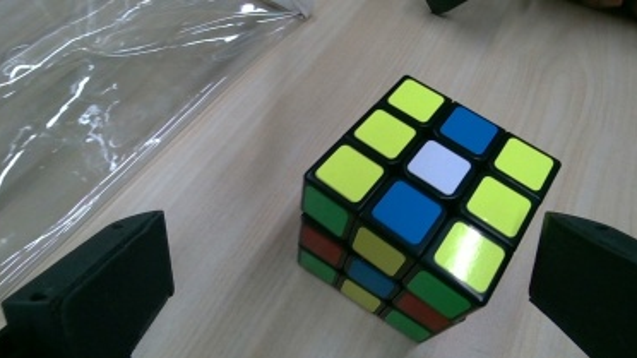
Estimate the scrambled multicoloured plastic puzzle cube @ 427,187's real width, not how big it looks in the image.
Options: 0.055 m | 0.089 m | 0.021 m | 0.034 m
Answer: 0.055 m
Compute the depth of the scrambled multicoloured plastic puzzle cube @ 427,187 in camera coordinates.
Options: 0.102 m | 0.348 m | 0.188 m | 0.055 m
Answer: 0.102 m
